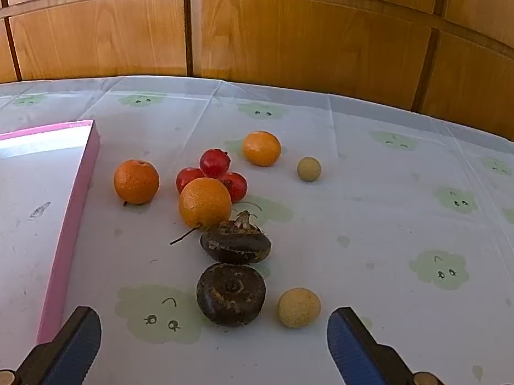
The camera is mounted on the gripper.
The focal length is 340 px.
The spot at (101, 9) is 4.7 inches above the table.
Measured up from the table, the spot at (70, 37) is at 2.9 inches.
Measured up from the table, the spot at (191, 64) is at 0.6 inches.
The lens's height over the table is 7.6 inches.
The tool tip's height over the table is 3.0 inches.
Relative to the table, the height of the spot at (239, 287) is 0.8 inches.
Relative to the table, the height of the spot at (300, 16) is 4.5 inches.
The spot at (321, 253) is 0.0 inches above the table.
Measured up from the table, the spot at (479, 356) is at 0.0 inches.
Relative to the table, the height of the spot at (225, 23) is 3.6 inches.
